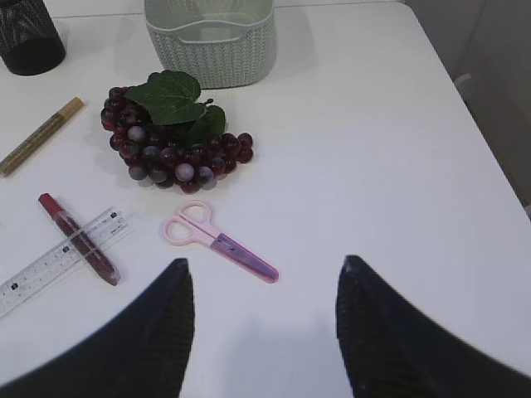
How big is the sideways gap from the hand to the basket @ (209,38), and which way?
Estimate: 5.2 cm to the left.
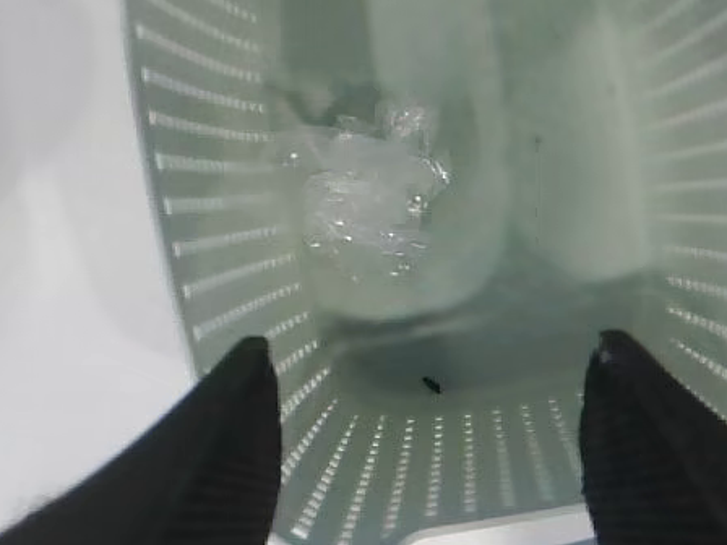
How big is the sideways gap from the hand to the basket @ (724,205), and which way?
Estimate: 8.8 cm to the right.
